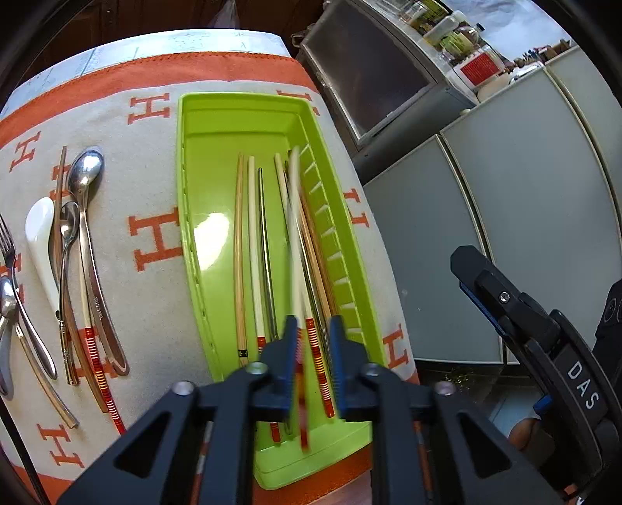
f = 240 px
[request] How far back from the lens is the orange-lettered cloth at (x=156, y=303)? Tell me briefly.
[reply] About 14.5 centimetres.
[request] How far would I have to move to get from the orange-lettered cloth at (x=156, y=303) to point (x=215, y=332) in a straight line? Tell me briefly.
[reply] Roughly 4.9 centimetres.
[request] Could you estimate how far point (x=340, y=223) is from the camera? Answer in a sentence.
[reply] Point (x=340, y=223) sits about 18.0 centimetres away.
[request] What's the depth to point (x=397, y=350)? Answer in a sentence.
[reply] Point (x=397, y=350) sits about 22.6 centimetres away.
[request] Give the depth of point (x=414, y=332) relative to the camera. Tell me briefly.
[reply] Close to 63.1 centimetres.
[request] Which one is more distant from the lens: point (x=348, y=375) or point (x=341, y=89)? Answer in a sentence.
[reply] Point (x=341, y=89) is further.
